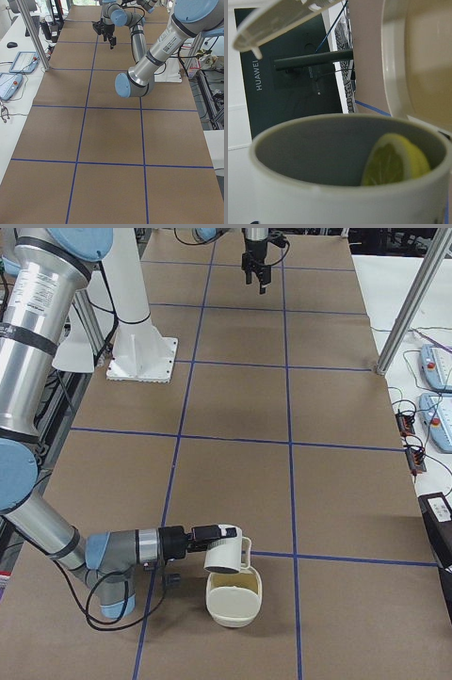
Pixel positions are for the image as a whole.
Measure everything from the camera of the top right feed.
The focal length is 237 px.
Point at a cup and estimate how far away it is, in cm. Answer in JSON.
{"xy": [346, 201], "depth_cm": 7.0}
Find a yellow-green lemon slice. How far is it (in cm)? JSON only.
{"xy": [395, 160], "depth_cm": 11.3}
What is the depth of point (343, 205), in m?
0.070
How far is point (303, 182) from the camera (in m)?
0.136
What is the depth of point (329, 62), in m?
0.778
